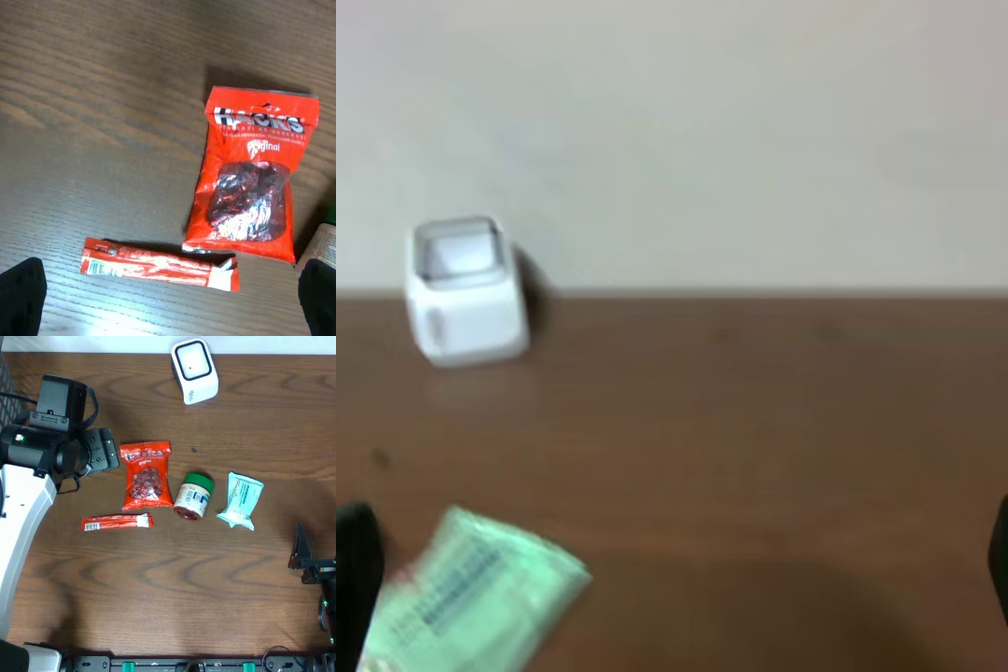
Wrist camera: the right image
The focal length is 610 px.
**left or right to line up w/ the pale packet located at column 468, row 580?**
Left

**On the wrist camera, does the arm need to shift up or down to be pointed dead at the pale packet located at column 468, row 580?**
Down

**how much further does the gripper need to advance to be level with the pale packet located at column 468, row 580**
About 13.7 centimetres

